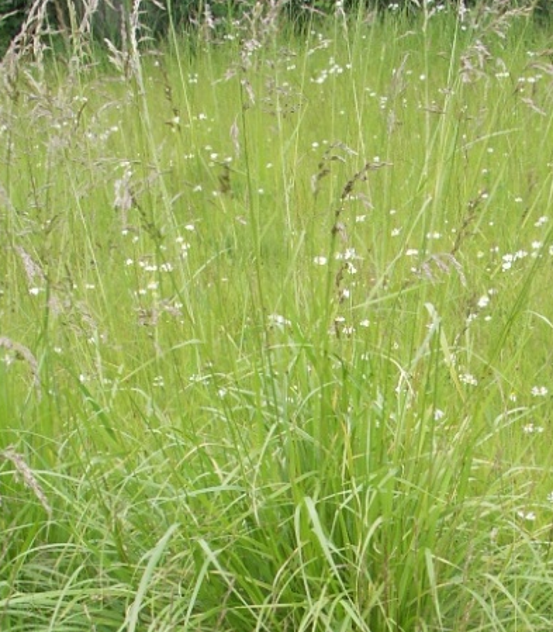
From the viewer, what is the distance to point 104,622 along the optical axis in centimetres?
193

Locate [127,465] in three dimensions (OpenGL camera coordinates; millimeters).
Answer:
(-302, -303, -2209)

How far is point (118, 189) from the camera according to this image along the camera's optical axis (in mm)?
2218

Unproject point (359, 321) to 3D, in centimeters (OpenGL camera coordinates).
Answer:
(18, -1, -226)

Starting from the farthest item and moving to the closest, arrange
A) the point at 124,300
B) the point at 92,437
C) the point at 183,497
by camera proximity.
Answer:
1. the point at 124,300
2. the point at 92,437
3. the point at 183,497

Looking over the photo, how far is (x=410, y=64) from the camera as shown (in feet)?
24.2

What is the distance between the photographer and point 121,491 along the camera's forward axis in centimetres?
205

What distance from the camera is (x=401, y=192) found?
440 cm

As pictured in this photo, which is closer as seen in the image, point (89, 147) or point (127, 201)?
point (127, 201)

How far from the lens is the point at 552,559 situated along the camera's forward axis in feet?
6.84

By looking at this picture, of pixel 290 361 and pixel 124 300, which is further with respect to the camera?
pixel 124 300

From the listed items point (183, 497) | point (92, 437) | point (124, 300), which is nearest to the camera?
point (183, 497)

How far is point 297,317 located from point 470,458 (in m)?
0.46

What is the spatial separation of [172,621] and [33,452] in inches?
23.0

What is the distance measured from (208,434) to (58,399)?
13.5 inches

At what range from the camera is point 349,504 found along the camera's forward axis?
1.96 m

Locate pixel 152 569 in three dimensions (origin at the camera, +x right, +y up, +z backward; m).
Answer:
(-0.20, -0.42, -1.80)

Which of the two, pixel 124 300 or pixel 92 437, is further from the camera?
pixel 124 300

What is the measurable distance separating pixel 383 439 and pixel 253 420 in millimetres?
294

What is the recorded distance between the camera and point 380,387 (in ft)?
6.77

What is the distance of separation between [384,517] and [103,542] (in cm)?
53

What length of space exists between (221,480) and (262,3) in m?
1.14

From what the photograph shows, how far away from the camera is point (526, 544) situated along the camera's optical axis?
6.69 feet
